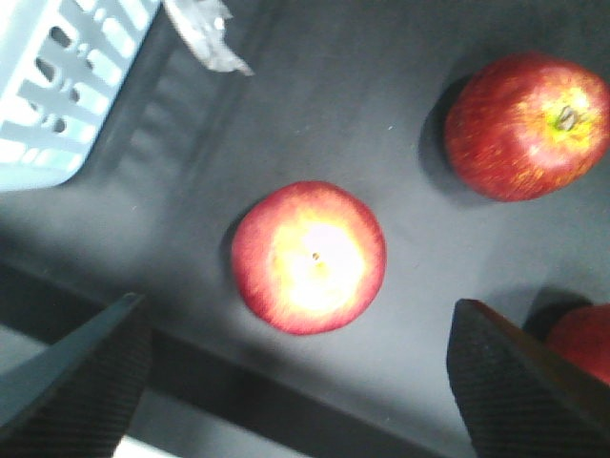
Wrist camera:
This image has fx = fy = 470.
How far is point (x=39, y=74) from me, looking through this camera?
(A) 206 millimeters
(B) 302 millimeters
(A)

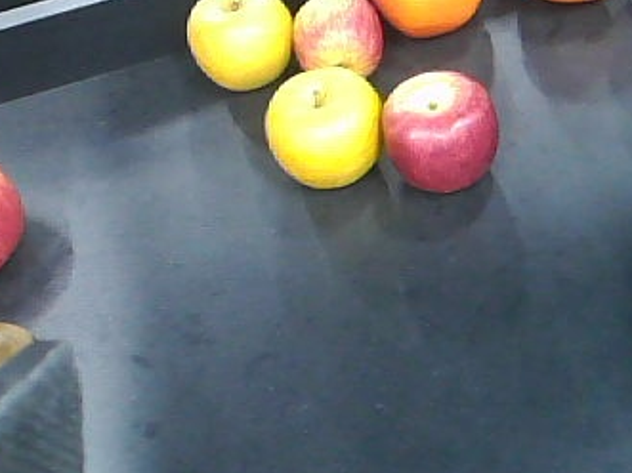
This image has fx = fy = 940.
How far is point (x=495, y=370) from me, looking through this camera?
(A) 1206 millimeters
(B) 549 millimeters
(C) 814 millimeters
(B)

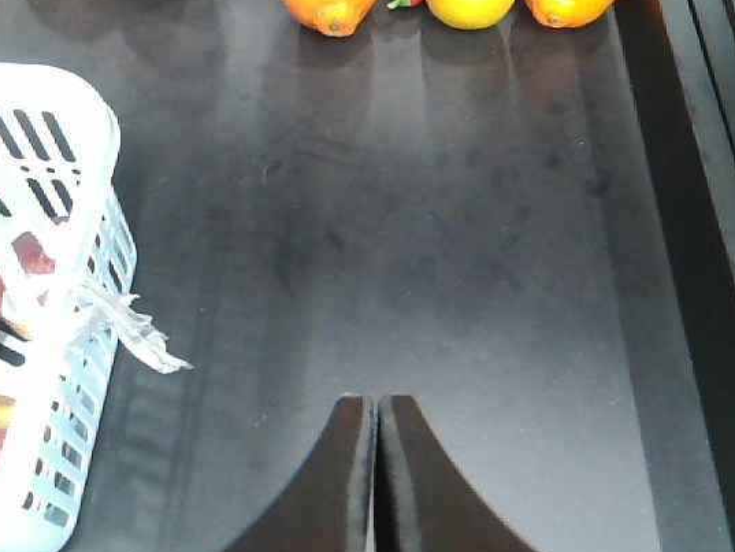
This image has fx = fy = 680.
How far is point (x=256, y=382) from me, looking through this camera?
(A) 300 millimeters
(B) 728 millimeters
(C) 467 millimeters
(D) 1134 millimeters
(C)

